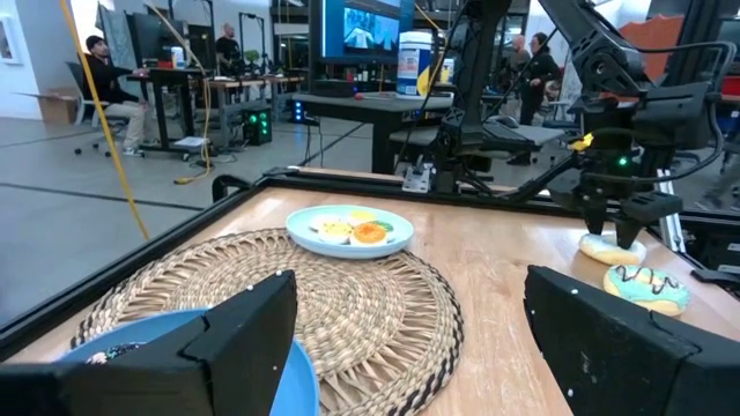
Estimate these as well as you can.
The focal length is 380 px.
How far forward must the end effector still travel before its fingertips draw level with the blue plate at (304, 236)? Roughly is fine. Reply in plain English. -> Projected onto the approach axis, the distance from the fingertips to the blue plate at (304, 236) comes to 371 mm.
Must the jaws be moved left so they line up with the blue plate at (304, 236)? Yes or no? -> yes
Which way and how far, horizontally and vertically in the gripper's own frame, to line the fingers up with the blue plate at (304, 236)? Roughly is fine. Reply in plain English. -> The alignment correction needed for the blue plate at (304, 236) in the gripper's own frame is 104 mm to the left and 150 mm down.
